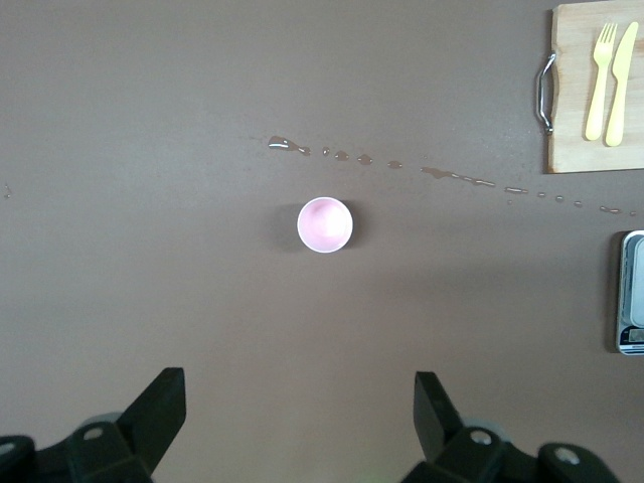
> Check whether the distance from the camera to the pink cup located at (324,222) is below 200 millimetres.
Nope
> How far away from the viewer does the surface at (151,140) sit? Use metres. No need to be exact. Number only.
0.61
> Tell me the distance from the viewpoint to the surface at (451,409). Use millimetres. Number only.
122
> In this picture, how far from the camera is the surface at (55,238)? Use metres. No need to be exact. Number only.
0.63
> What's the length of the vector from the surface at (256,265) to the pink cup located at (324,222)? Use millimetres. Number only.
132
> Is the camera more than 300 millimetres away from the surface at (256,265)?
Yep
